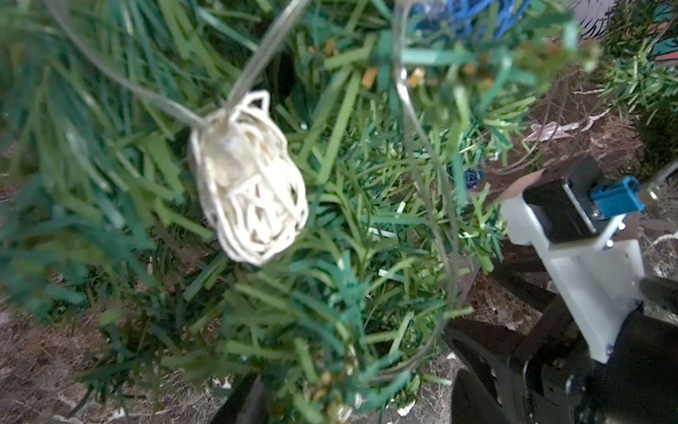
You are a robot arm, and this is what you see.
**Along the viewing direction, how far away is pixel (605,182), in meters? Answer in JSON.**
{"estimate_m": 0.171}

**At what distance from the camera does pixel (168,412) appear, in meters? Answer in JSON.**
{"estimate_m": 0.296}

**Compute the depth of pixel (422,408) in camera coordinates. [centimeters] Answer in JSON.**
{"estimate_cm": 31.5}

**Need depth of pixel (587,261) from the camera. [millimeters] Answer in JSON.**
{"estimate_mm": 170}

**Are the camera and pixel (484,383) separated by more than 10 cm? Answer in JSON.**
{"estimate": true}

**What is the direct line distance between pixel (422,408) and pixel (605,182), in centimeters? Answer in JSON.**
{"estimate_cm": 23.2}

